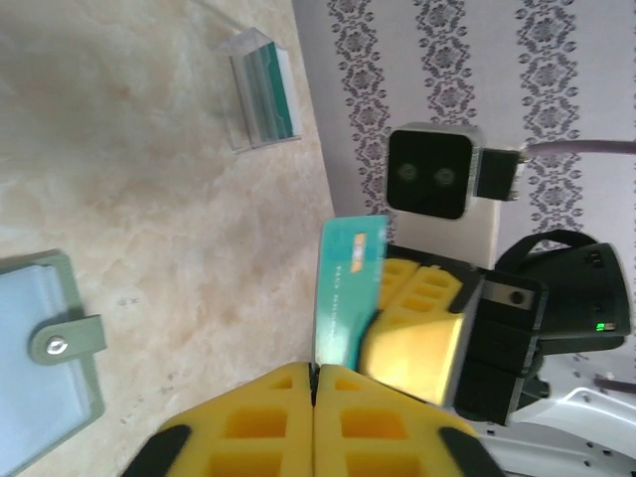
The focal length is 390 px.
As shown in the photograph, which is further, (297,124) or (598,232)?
(598,232)

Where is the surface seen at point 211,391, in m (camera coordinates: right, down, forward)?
(-0.088, 0.131, 0.342)

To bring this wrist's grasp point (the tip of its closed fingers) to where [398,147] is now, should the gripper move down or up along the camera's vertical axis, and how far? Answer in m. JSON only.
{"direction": "up", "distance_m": 0.079}

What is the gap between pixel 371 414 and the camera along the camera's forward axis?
0.230 ft

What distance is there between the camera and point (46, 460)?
0.213 metres

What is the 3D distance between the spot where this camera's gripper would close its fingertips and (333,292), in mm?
24

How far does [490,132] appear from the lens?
1.980 feet

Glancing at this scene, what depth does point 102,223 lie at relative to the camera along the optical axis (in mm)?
260

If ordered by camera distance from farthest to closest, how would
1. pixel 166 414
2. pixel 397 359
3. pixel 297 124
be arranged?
pixel 297 124
pixel 166 414
pixel 397 359

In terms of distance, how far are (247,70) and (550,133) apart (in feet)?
1.488

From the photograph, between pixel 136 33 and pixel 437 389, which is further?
pixel 136 33

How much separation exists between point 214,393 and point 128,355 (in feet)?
0.337

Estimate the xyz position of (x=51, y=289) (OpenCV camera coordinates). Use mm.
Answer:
(-146, 27, 216)

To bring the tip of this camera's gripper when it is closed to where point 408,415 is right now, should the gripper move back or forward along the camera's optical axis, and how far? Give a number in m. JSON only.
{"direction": "back", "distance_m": 0.026}

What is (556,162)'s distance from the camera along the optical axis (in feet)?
1.912

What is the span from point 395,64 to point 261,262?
16.01 inches

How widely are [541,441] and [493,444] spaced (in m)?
0.044

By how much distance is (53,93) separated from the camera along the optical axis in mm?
236

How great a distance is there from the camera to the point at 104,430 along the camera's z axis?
24.6cm

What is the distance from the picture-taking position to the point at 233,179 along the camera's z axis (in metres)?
0.405

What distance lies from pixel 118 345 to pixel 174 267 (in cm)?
7.5

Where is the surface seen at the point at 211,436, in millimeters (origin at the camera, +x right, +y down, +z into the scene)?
(-16, 30, 61)

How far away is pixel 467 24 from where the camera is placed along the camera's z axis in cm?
57.2

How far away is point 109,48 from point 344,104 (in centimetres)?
45.1

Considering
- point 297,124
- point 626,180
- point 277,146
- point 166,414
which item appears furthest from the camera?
point 626,180

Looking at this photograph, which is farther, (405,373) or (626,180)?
(626,180)

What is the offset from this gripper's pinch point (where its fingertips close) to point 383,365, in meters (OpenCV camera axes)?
(0.023, 0.006, 0.034)
